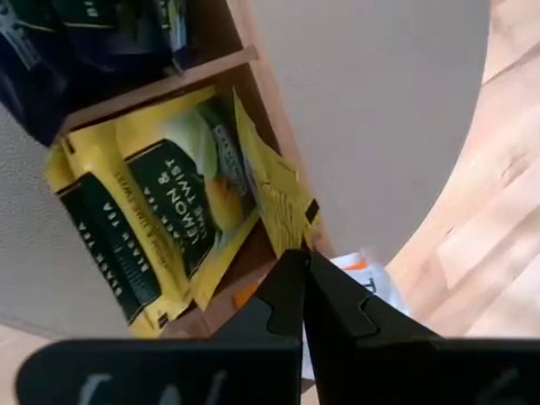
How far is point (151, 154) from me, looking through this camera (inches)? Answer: 4.3
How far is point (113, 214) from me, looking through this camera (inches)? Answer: 4.0
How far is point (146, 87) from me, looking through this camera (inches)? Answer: 4.4
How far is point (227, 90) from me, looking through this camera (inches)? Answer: 5.3
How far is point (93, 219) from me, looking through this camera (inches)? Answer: 3.9
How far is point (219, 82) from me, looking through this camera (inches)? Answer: 5.3
